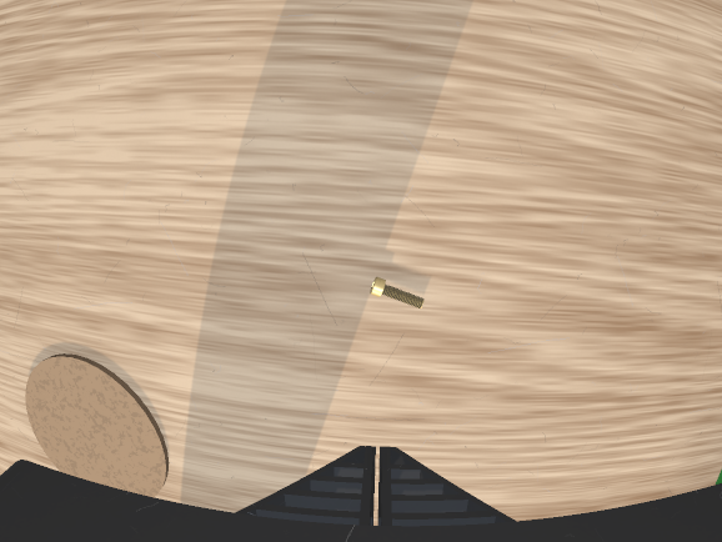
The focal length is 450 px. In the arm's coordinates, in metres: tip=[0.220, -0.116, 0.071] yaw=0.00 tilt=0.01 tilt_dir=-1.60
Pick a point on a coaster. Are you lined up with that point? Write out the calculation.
Coaster: pixel (95, 425)
Where the gripper would land: (381, 339)
Gap right in the picture ≈ -0.156 m
Gap up in the picture ≈ -0.064 m
Picture right, in the arm's axes = (cos(yaw), sin(yaw)) = (cos(0.00), sin(0.00)) = (1.000, 0.000)
Picture up, in the arm's axes = (-sin(yaw), cos(yaw)) = (0.000, 1.000)
Move = gap right × picture right + gap up × picture up = -0.156 × (1.000, 0.000) + (-0.064) × (0.000, 1.000) = (-0.156, -0.064) m
New position = tip + move = (0.220, -0.116) + (-0.156, -0.064) = (0.064, -0.180) m
Distance to move = √((-0.156)² + (-0.064)²) = 0.169 m
Lined up (within 0.02 m)? 0.169 ≥ 0.02, so no
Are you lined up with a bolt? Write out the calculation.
Bolt: pixel (394, 292)
Where the gripper would land: (381, 339)
Gap right in the picture ≈ 0.004 m
Gap up in the picture ≈ 0.023 m
Picture right, in the arm's axes = (cos(yaw), sin(yaw)) = (cos(0.00), sin(0.00)) = (1.000, 0.000)
Picture up, in the arm's axes = (-sin(yaw), cos(yaw)) = (0.000, 1.000)
Move = gap right × picture right + gap up × picture up = 0.004 × (1.000, 0.000) + 0.023 × (0.000, 1.000) = (0.004, 0.023) m
New position = tip + move = (0.220, -0.116) + (0.004, 0.023) = (0.224, -0.093) m
Distance to move = √(0.004² + 0.023²) = 0.023 m
Lined up (within 0.02 m)? 0.023 ≥ 0.02, so no
